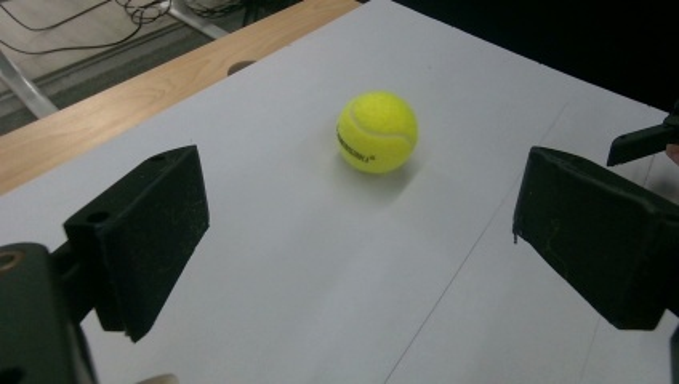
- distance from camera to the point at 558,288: 24.9cm
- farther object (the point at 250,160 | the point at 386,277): the point at 250,160
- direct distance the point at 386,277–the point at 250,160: 15.2cm
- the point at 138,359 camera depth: 19.9cm
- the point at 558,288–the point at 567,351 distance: 4.4cm
